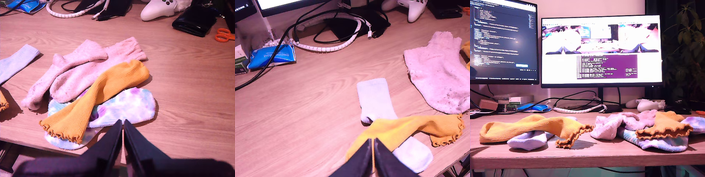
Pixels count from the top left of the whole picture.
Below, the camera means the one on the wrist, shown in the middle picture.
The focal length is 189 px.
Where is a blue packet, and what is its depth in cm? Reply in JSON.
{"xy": [269, 56], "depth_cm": 49.2}
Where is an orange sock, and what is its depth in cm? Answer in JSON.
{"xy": [405, 128], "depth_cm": 32.4}
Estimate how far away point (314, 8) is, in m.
0.61
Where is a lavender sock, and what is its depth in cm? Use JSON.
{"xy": [376, 102], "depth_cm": 40.9}
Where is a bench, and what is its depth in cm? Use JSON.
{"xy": [301, 126], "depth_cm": 37.7}
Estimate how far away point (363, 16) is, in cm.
65.6
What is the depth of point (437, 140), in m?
0.34
